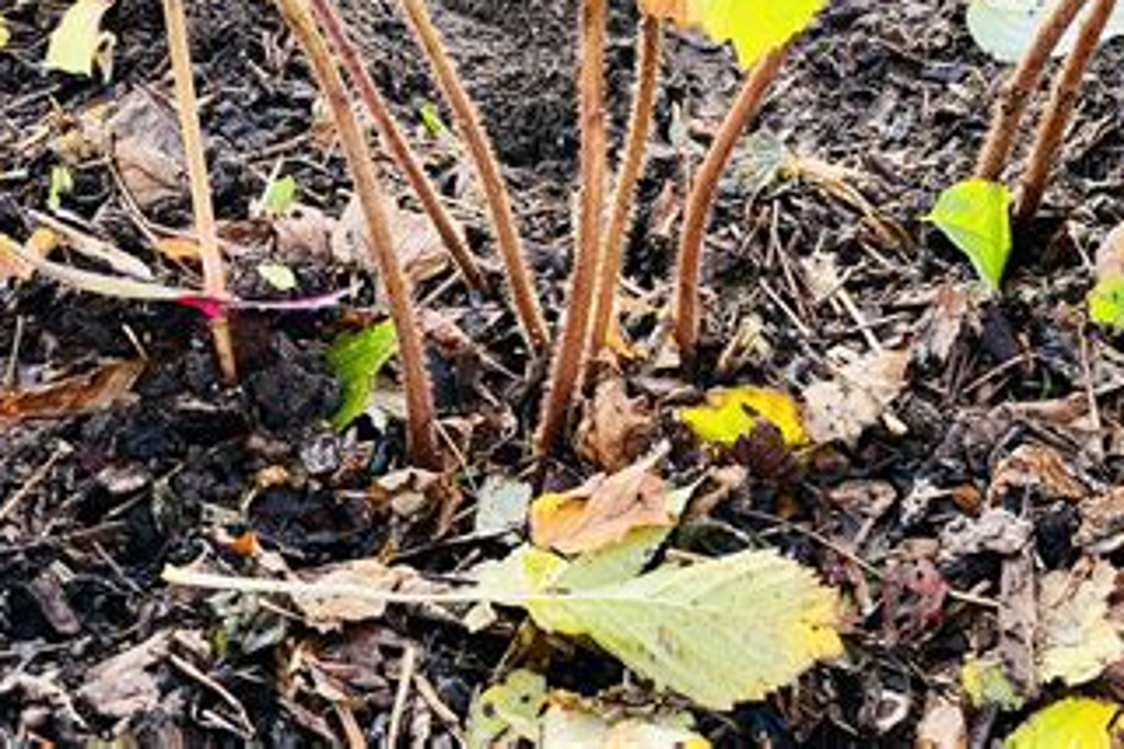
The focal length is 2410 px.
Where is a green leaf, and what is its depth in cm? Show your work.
Pixel: (688, 621)
Endpoints: (477, 593), (838, 638)
Size in pixels = √((838 - 477)² + (638 - 593)²) = 364 px
True size ≈ 11.5 cm
Depth = focal length × true size / size in pixels = 2410 × 11.5 / 364 = 76.1 cm
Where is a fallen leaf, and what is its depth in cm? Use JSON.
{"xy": [50, 400], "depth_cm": 86.0}
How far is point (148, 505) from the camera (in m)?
0.84
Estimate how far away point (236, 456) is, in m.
0.85
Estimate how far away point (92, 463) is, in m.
0.85
